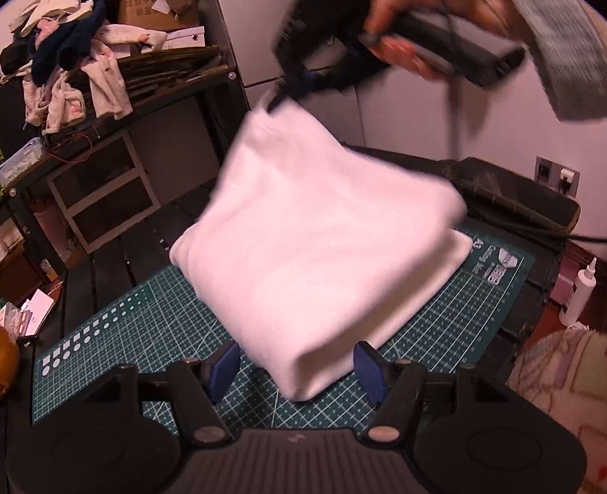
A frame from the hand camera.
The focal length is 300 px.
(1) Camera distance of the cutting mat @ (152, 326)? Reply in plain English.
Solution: In camera coordinates, the cutting mat @ (152, 326) has a depth of 254 millimetres.
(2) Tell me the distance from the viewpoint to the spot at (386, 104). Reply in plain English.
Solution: The distance from the camera to the spot at (386, 104) is 1172 millimetres.
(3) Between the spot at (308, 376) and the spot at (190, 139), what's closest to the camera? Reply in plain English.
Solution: For the spot at (308, 376) versus the spot at (190, 139), closer to the camera is the spot at (308, 376).
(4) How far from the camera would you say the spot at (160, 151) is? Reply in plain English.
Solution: Looking through the camera, the spot at (160, 151) is about 1350 millimetres away.
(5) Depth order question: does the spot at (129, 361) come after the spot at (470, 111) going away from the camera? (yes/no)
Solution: no
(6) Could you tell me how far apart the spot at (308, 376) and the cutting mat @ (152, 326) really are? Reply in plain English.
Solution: The vector from the spot at (308, 376) to the cutting mat @ (152, 326) has a length of 173 millimetres.
